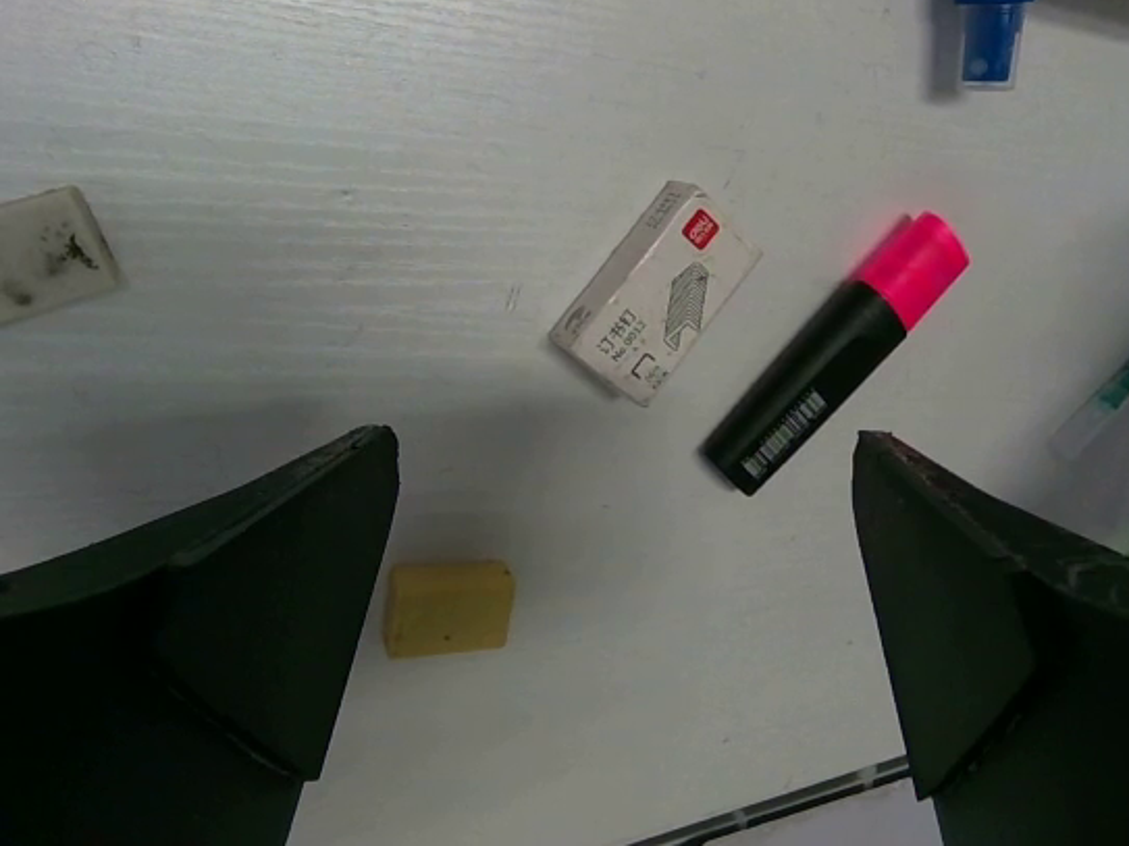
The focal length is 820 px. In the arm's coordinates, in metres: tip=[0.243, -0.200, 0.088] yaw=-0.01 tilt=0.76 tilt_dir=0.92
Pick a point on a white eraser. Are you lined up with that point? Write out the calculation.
White eraser: at (57, 262)
Spot straight below the gripper: (486, 344)
Gap right in the picture ≈ -0.087 m
Gap up in the picture ≈ 0.031 m
Picture right, in the arm's axes = (cos(yaw), sin(yaw)) = (cos(-0.01), sin(-0.01)) = (1.000, -0.010)
Picture up, in the arm's axes = (-sin(yaw), cos(yaw)) = (0.010, 1.000)
Move = gap right × picture right + gap up × picture up = -0.087 × (1.000, -0.010) + 0.031 × (0.010, 1.000) = (-0.087, 0.032) m
Goal = tip + move = (0.243, -0.200) + (-0.087, 0.032) = (0.156, -0.168) m
Distance to move = √((-0.087)² + 0.032²) = 0.093 m
Lined up (within 0.02 m)? 0.093 ≥ 0.02, so no
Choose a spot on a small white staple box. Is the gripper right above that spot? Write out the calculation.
Small white staple box: at (668, 279)
Spot straight below the gripper: (486, 344)
Gap right in the picture ≈ 0.045 m
Gap up in the picture ≈ 0.015 m
Picture right, in the arm's axes = (cos(yaw), sin(yaw)) = (cos(-0.01), sin(-0.01)) = (1.000, -0.010)
Picture up, in the arm's axes = (-sin(yaw), cos(yaw)) = (0.010, 1.000)
Move = gap right × picture right + gap up × picture up = 0.045 × (1.000, -0.010) + 0.015 × (0.010, 1.000) = (0.045, 0.015) m
Goal = tip + move = (0.243, -0.200) + (0.045, 0.015) = (0.288, -0.185) m
Distance to move = √(0.045² + 0.015²) = 0.047 m
Lined up (within 0.02 m)? 0.047 ≥ 0.02, so no
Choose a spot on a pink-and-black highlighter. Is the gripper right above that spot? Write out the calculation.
Pink-and-black highlighter: at (899, 283)
Spot straight below the gripper: (486, 344)
Gap right in the picture ≈ 0.126 m
Gap up in the picture ≈ 0.006 m
Picture right, in the arm's axes = (cos(yaw), sin(yaw)) = (cos(-0.01), sin(-0.01)) = (1.000, -0.010)
Picture up, in the arm's axes = (-sin(yaw), cos(yaw)) = (0.010, 1.000)
Move = gap right × picture right + gap up × picture up = 0.126 × (1.000, -0.010) + 0.006 × (0.010, 1.000) = (0.126, 0.005) m
Goal = tip + move = (0.243, -0.200) + (0.126, 0.005) = (0.369, -0.195) m
Distance to move = √(0.126² + 0.005²) = 0.126 m
Lined up (within 0.02 m)? 0.126 ≥ 0.02, so no
